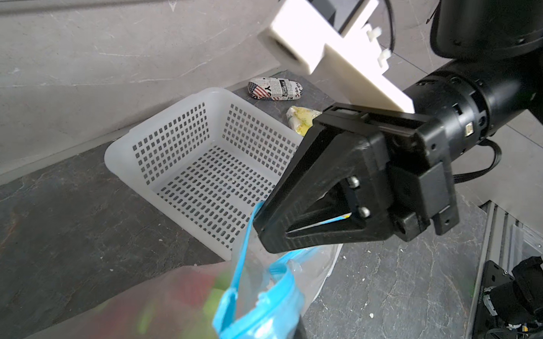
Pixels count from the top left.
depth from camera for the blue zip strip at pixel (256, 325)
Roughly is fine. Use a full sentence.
Relative to the camera, the blue zip strip at pixel (256, 325) sits at a depth of 7 cm.
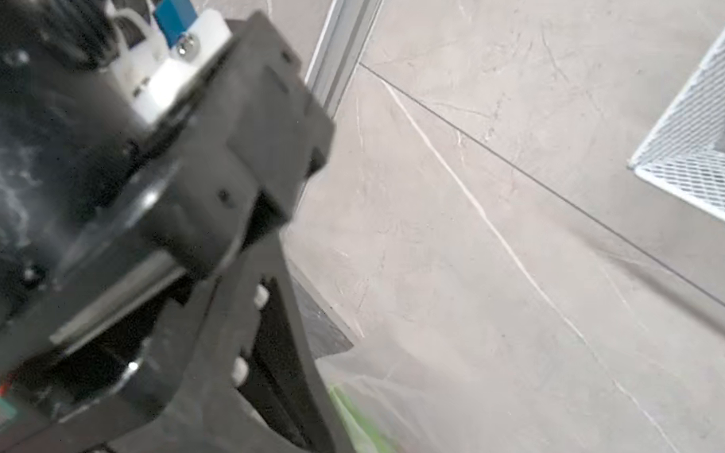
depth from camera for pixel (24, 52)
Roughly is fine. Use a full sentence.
Relative to the camera, pixel (24, 52) sits at a depth of 7 cm.
